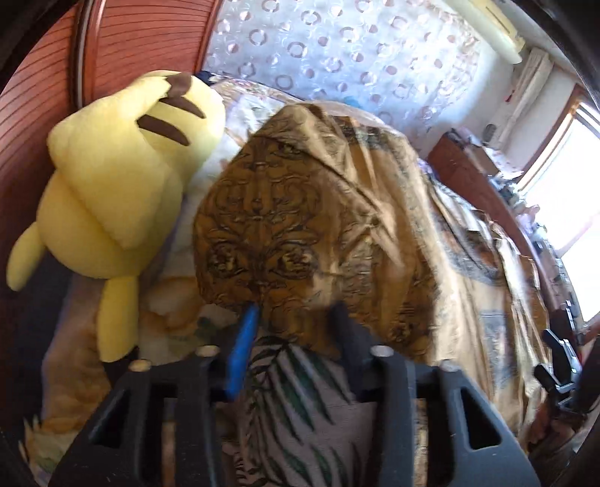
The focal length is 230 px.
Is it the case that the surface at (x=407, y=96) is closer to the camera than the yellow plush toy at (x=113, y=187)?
no
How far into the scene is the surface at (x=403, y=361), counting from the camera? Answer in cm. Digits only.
6.5
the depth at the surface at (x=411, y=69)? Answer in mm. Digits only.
1203
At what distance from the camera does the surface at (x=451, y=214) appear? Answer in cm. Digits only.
26.2
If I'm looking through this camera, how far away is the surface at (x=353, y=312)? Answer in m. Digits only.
0.113
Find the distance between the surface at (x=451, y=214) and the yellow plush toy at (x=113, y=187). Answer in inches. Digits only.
15.7
